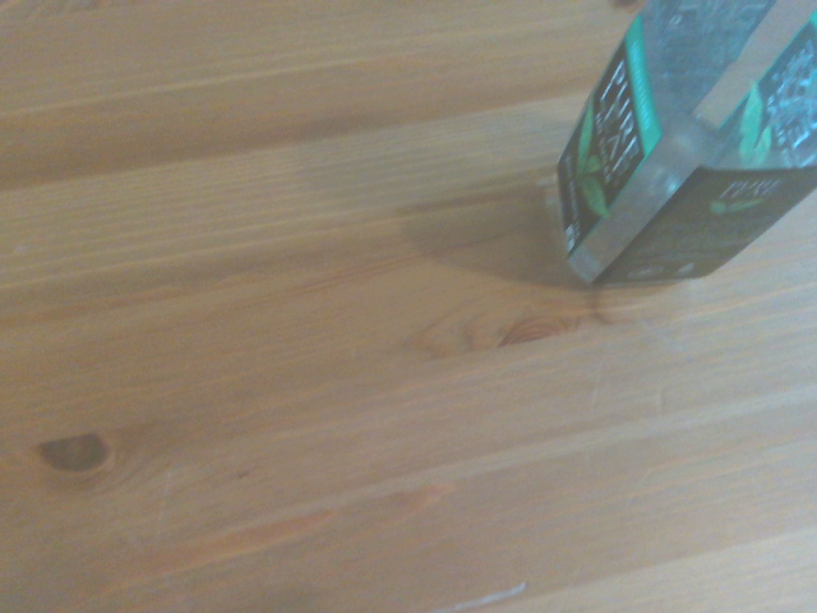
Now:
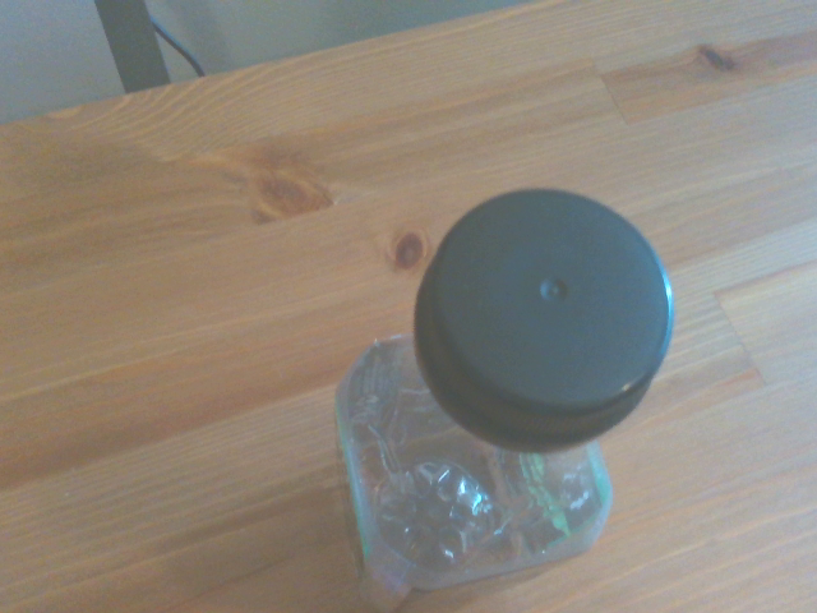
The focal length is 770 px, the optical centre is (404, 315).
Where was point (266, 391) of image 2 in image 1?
[490, 98]
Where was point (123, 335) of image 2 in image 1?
[365, 34]
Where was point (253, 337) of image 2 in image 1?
[480, 51]
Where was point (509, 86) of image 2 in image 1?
out of view
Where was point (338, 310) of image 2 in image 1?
[558, 37]
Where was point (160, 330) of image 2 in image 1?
[397, 34]
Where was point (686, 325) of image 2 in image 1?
out of view
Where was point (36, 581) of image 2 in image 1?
[293, 223]
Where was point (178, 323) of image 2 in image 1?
[413, 30]
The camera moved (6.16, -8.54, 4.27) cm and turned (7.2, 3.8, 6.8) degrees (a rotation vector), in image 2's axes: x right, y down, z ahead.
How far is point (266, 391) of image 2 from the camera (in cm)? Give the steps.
In image 1: (490, 98)
Lens distortion: small
Without the rotation = (490, 98) rotated by (-7.2, -3.8, -6.8) degrees = (417, 195)
Shift in y = 195 − 391 = -196 px
Pixels from centre = 195 − 315 = -120 px
Depth = (focal length × move down − pixels from centre × move ahead) ÷ shift = (770 × (-8.54) − (-120) × 4.27) ÷ (-196) = (-6575.8 − (-512.4)) ÷ (-196) = -6063.4 ÷ (-196) = 30.9 cm
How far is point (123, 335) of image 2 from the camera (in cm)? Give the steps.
In image 1: (365, 34)
Lens distortion: small
Without the rotation = (365, 34) rotated by (-7.2, -3.8, -6.8) degrees = (289, 147)
Shift in y = 147 − 335 = -188 px
Pixels from centre = 147 − 315 = -168 px
Depth = (focal length × move down − pixels from centre × move ahead) ÷ shift = (770 × (-8.54) − (-168) × 4.27) ÷ (-188) = (-6575.8 − (-717.36)) ÷ (-188) = -5858.44 ÷ (-188) = 31.2 cm
